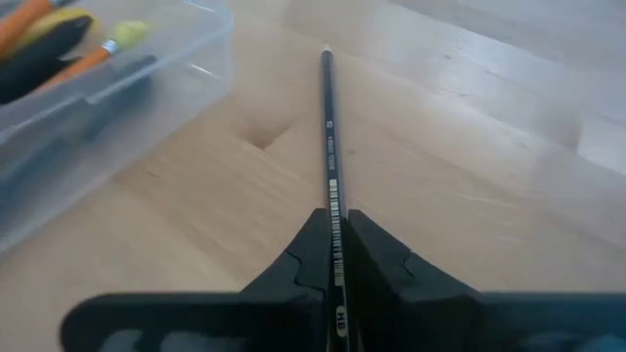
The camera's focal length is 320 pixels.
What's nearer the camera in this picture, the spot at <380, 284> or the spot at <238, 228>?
The spot at <380, 284> is in front.
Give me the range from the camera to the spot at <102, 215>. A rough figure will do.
It's 10 centimetres away.
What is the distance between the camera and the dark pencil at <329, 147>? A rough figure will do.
I'd estimate 12 centimetres.
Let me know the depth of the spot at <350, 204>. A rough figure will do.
The spot at <350, 204> sits about 11 centimetres away.
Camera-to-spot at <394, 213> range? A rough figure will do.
Maybe 11 centimetres.
